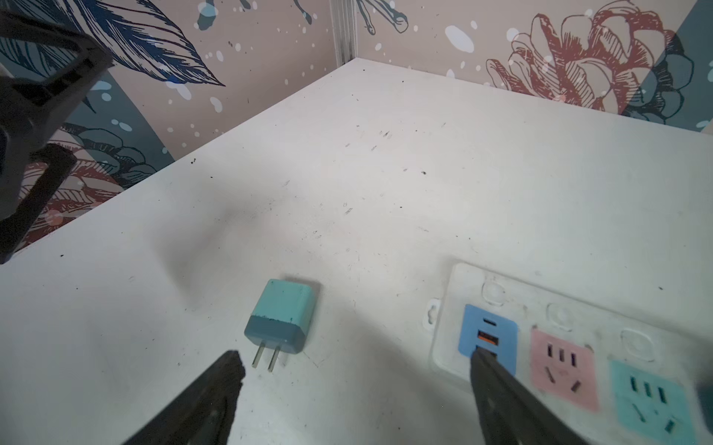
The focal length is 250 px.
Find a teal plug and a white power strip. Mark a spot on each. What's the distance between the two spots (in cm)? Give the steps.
Teal plug: pixel (278, 323), depth: about 18.8 cm
White power strip: pixel (652, 365), depth: about 15.1 cm
Difference across the image: about 23.8 cm
Depth difference = 18.8 - 15.1 = 3.7 cm
Straight-line distance = sqrt(difference across the image^2 + depth difference^2) = sqrt(23.8^2 + 3.7^2) = 24.1 cm
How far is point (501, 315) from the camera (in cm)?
17.5
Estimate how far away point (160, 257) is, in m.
0.271
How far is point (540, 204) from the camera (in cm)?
27.1
